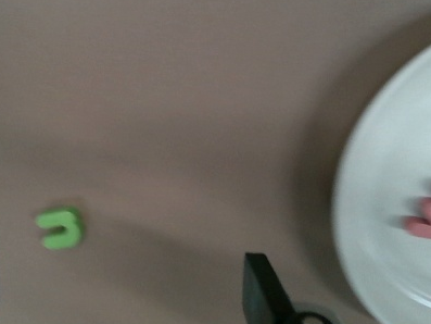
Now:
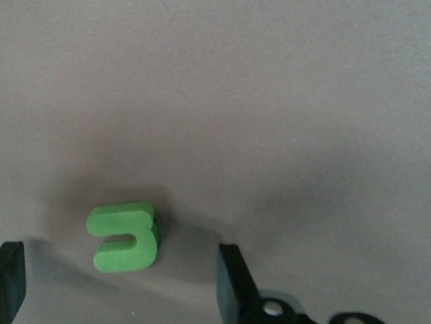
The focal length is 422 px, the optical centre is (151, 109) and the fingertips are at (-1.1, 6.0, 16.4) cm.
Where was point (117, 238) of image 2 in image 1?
[56, 229]
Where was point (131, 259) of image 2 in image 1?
[66, 240]
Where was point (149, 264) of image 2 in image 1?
[77, 242]
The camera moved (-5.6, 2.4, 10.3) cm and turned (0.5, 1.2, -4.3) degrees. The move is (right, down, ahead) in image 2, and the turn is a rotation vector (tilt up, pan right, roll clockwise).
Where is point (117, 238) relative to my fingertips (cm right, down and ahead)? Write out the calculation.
Match in image 1: (56, 229)
Lens distortion: small
Corrected for the turn = (56, 229) rotated by (-0.5, -1.2, 4.3) degrees = (37, 226)
Disparity in x = 37 − 117 = -80 px
Pixels from centre = 37 − 151 = -114 px
Depth = (focal length × move right − pixels from centre × move ahead) ÷ disparity = (422 × (-5.6) − (-114) × 10.3) ÷ (-80) = (-2363.2 − (-1174.2)) ÷ (-80) = -1189 ÷ (-80) = 14.9 cm
Right of the camera = (x − centre x) × depth ÷ focal length = (117 − 151) × 14.9 ÷ 422 = -1.2 cm
Down from the camera = (y − centre y) × depth ÷ focal length = (238 − 109) × 14.9 ÷ 422 = 4.6 cm
From the fingertips = (right, down, depth) − fingertips = (-1.2, 4.6, 14.9) − (-1.1, 6.0, 16.4) = (-0.1, -1.4, -1.5) cm
Between the fingers? maybe
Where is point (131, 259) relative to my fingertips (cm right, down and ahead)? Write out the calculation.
Match in image 1: (66, 240)
Lens distortion: small
Corrected for the turn = (66, 240) rotated by (-0.5, -1.2, 4.3) degrees = (47, 238)
Disparity in x = 47 − 131 = -84 px
Pixels from centre = 47 − 151 = -104 px
Depth = (focal length × move right − pixels from centre × move ahead) ÷ disparity = (422 × (-5.6) − (-104) × 10.3) ÷ (-84) = (-2363.2 − (-1071.2)) ÷ (-84) = -1292 ÷ (-84) = 15.4 cm
Right of the camera = (x − centre x) × depth ÷ focal length = (131 − 151) × 15.4 ÷ 422 = -0.7 cm
Down from the camera = (y − centre y) × depth ÷ focal length = (259 − 109) × 15.4 ÷ 422 = 5.5 cm
From the fingertips = (right, down, depth) − fingertips = (-0.7, 5.5, 15.4) − (-1.1, 6.0, 16.4) = (0.4, -0.5, -1.0) cm
Between the fingers? yes
